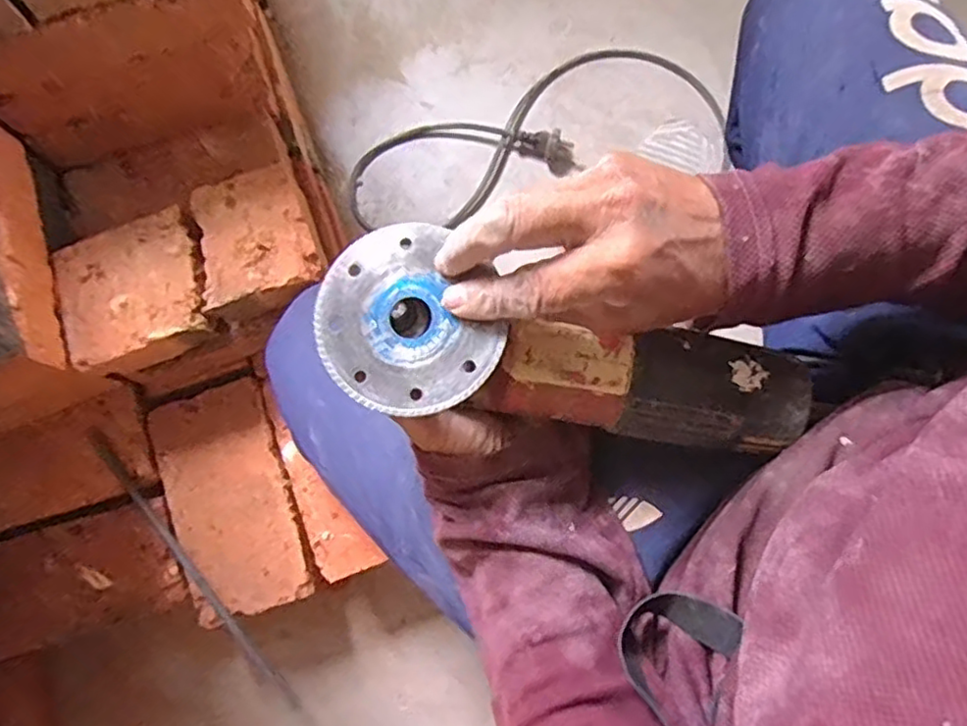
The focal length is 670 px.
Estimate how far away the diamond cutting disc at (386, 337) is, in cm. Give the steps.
Edge pixels: (313, 323), (509, 323)
True size ≈ 9.2 cm
Size in pixels = 509 - 313 = 196 px
Distance = focal length * true size / size in pixels = 670 * 9.2 / 196 = 31.4 cm
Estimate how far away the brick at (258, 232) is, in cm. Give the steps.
Edge pixels: (234, 176), (277, 309)
True size ≈ 11.2 cm
Size in pixels = sqrt((277 - 234)^2 + (309 - 176)^2) = 140 px
Distance = focal length * true size / size in pixels = 670 * 11.2 / 140 = 53.6 cm
